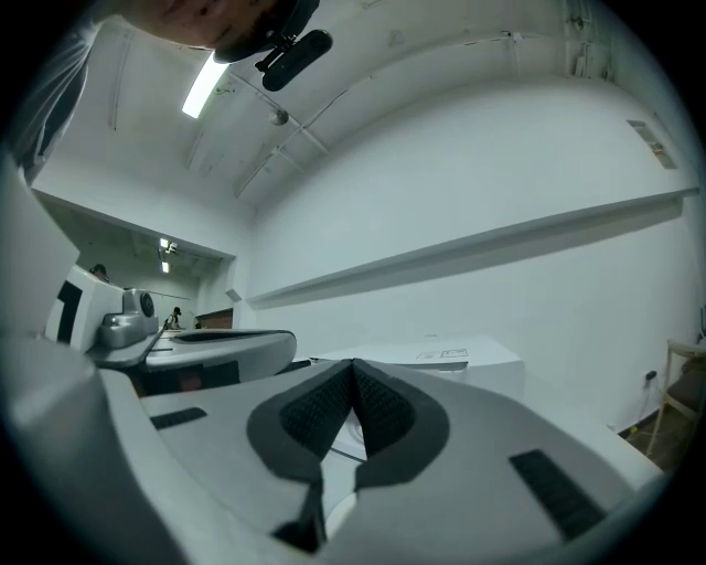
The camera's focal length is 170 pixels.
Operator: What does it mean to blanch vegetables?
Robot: Boil briefly, then chill in ice water
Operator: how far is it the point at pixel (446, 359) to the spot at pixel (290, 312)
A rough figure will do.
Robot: 1543mm
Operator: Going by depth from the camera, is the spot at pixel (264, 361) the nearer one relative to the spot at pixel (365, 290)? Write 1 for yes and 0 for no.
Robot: 1
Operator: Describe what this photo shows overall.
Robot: A wide fisheye view shows a pale gripper with dark, ridged jaws in a plain white room. Part of a person's head is at the top left, near a bright ceiling light, and a wooden chair is at the right edge. On the left, an opening or reflection shows more of the space with people in it.
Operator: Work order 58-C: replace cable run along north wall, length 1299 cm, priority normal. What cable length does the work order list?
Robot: The work order lists a cable length of 1299 cm.
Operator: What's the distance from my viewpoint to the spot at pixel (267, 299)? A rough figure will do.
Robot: 1841mm
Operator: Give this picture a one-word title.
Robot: Gripper
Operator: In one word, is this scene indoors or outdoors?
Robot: Indoors
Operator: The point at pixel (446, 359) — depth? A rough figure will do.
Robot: 240mm
